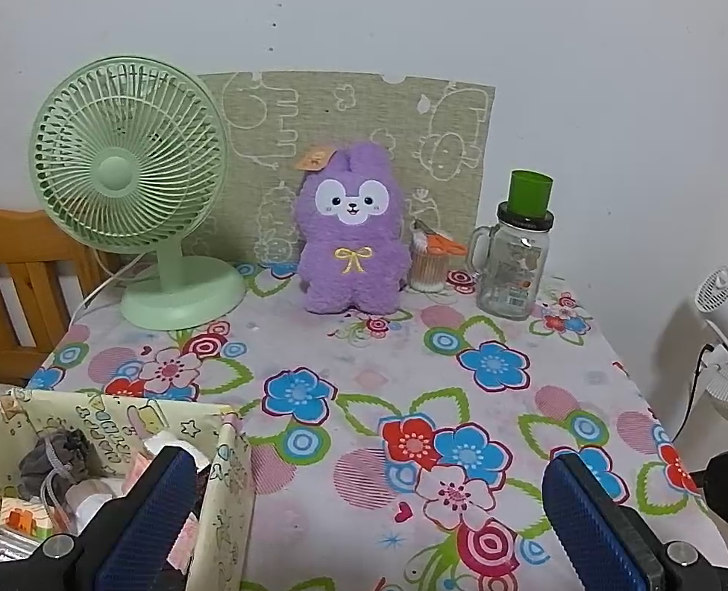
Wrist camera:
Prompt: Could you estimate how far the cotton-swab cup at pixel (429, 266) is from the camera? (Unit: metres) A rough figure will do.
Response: About 0.61 m.

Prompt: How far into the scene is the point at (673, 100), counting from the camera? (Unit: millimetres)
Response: About 554 mm.

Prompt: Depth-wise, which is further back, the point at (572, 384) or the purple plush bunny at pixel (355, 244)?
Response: The purple plush bunny at pixel (355, 244).

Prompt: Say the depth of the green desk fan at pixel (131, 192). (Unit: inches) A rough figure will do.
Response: About 15 in.

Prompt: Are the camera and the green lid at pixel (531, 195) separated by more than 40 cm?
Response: Yes.

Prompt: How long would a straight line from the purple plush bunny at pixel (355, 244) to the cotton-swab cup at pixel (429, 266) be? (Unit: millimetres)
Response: About 119 mm.

